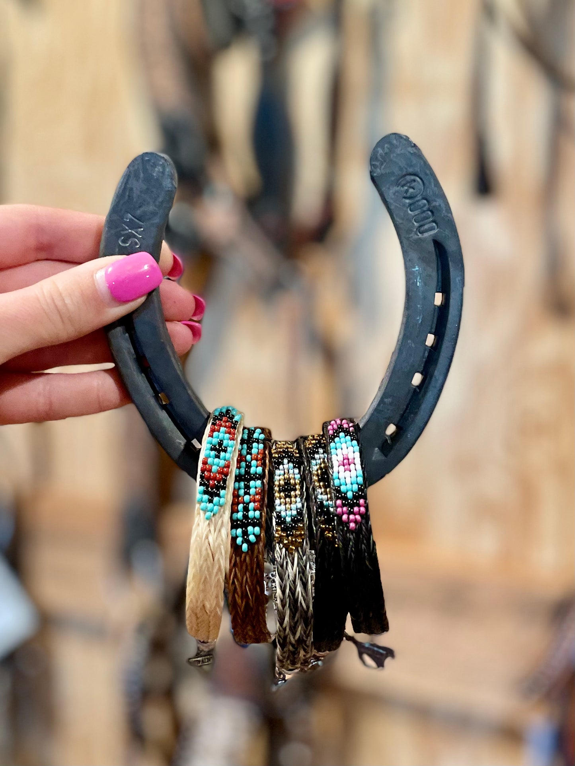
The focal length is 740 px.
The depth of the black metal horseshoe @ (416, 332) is 0.269m.
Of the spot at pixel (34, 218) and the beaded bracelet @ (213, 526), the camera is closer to the beaded bracelet @ (213, 526).
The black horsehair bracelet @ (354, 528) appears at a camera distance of 0.249m.
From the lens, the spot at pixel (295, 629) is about 0.252m away.
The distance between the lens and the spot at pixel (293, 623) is 0.252m.
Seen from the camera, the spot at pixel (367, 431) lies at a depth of 0.267m.
